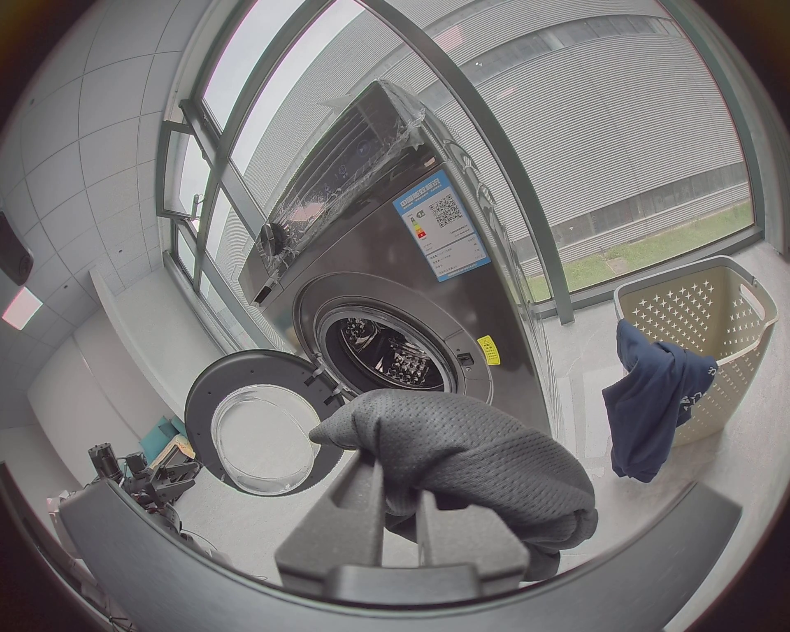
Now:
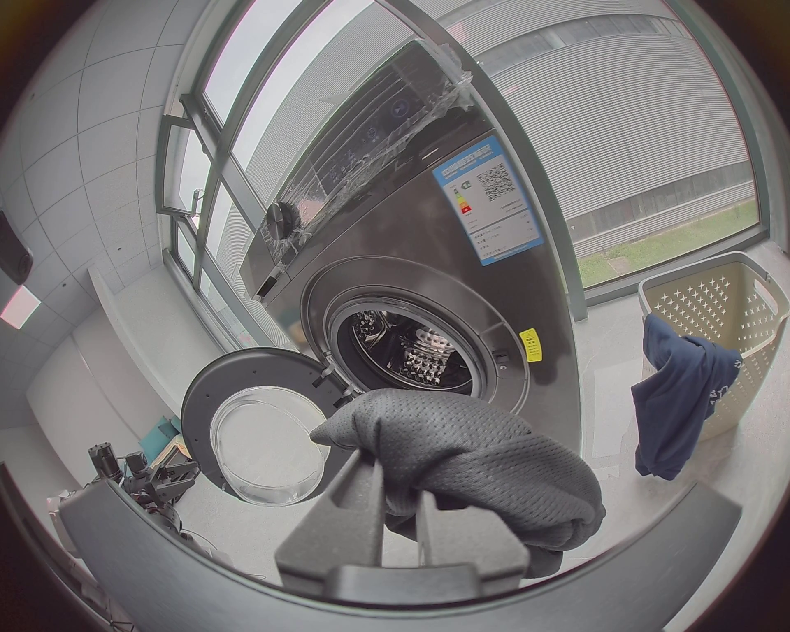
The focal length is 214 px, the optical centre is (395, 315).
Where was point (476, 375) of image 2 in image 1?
[446, 376]
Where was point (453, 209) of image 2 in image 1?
[411, 234]
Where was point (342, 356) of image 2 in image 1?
[331, 357]
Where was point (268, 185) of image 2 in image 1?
[266, 189]
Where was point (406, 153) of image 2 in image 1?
[371, 187]
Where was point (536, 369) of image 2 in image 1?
[496, 371]
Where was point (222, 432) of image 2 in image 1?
[223, 428]
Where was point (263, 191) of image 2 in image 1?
[261, 196]
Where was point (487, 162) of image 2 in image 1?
[437, 194]
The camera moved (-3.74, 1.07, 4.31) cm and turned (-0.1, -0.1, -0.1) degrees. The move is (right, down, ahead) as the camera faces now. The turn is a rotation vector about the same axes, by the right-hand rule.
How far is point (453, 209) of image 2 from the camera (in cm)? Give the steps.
In image 1: (411, 234)
Lens distortion: too large to triangulate
Estimated depth ≈ 19.1 cm
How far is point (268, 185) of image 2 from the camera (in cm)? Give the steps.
In image 1: (266, 189)
Lens distortion: too large to triangulate
Estimated depth ≈ 123.3 cm
